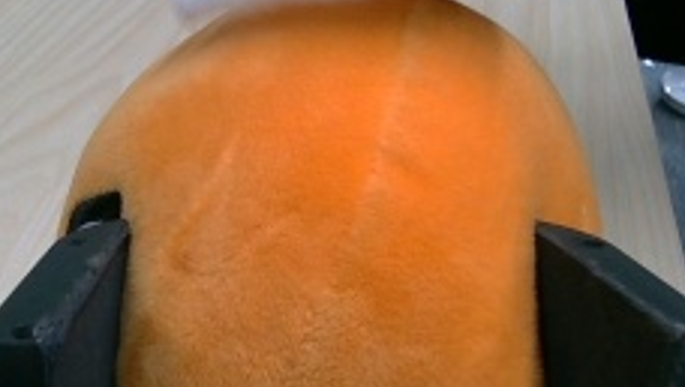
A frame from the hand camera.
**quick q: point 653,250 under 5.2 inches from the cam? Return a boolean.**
False

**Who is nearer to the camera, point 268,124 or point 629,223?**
Point 268,124 is nearer.

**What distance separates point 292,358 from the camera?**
Approximately 2.7 inches.

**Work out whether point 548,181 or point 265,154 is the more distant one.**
Point 548,181, I'd say.

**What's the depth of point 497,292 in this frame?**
Close to 3.1 inches.

